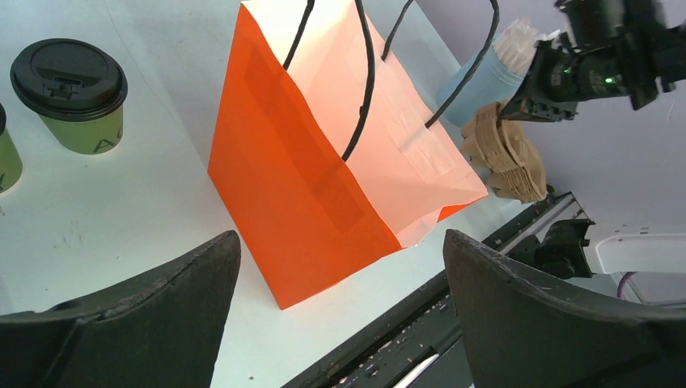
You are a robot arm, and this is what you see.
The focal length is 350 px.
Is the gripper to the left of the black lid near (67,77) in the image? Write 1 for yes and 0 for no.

0

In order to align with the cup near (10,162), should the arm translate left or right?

left

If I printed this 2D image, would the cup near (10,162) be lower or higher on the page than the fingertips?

higher

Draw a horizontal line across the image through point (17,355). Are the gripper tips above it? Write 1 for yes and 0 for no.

1

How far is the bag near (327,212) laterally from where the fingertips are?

1 centimetre left

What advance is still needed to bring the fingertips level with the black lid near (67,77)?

about 21 centimetres

